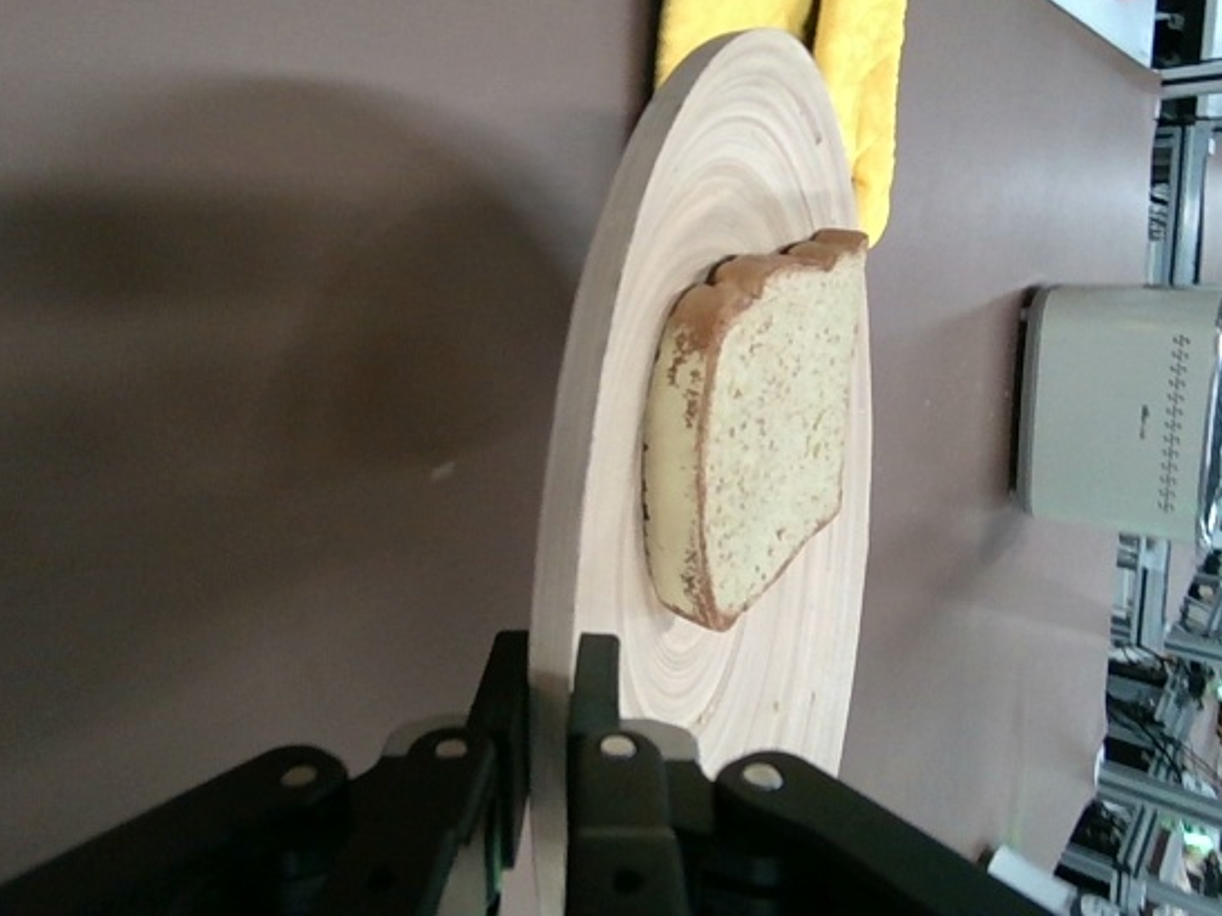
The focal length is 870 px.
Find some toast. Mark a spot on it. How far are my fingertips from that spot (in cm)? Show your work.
Where the fingertips would meet: pixel (553, 716), depth ≈ 16.4 cm
Toast: pixel (767, 427), depth ≈ 22.3 cm
Ahead = object depth - fingertip depth = 22.3 - 16.4 = 5.9 cm
Right of the fingertips ≈ 5.1 cm
Down from the fingertips ≈ -5.2 cm
Total distance = √(ahead² + right² + down²) = √(5.9² + 5.1² + (-5.2)²) = 9.4 cm
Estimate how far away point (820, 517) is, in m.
0.26
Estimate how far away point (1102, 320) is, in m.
0.83
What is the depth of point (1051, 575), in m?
1.10
